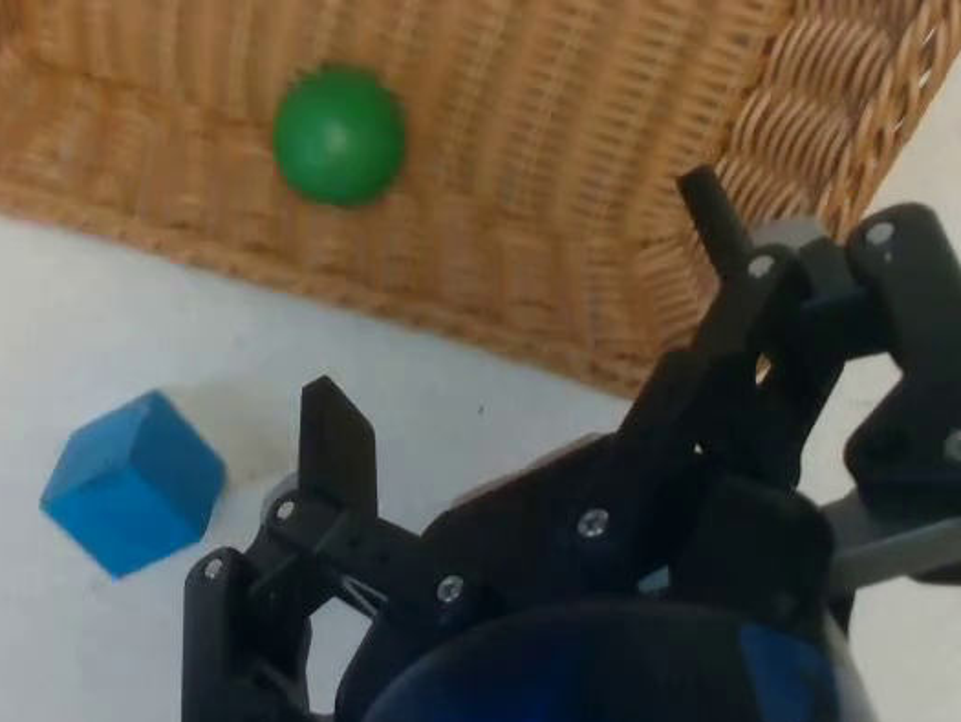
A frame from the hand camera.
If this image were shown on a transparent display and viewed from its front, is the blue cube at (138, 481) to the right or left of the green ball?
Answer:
left
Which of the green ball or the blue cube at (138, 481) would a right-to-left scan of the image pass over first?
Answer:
the green ball
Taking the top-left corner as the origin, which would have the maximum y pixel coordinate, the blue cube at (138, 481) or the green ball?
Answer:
the blue cube
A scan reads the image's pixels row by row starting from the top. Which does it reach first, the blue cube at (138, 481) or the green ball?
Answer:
the green ball
